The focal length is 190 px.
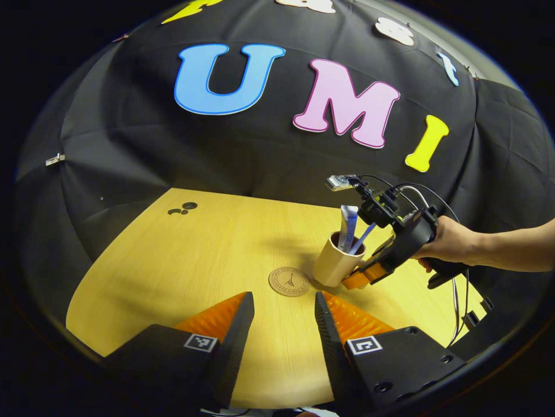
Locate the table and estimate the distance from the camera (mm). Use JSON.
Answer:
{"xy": [178, 272], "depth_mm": 322}

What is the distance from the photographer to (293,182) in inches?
27.08

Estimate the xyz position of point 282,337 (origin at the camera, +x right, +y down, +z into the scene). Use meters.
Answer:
(0.005, 0.240, 0.236)

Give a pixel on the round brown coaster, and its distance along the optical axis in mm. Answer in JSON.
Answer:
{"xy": [289, 281], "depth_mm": 363}

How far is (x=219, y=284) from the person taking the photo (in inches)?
12.68

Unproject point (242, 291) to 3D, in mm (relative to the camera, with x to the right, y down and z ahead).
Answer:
(-69, 180, 319)

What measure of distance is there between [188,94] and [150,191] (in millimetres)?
435

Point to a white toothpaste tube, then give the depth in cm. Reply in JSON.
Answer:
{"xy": [347, 225], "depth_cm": 27.7}

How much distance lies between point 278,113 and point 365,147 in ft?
1.124

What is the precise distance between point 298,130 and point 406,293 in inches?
24.98

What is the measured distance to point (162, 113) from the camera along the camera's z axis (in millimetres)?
441

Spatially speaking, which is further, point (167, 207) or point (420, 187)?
point (420, 187)

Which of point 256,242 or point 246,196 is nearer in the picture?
point 256,242

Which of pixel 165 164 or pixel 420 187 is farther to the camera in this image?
pixel 420 187

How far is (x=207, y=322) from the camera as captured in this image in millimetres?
90

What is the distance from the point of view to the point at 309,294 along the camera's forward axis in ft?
1.102

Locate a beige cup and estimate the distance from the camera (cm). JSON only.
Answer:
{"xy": [332, 267], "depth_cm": 29.9}

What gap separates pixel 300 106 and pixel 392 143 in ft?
1.293

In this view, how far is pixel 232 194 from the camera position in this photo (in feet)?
2.350

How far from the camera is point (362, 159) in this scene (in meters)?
0.630

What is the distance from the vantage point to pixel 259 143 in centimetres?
57.9
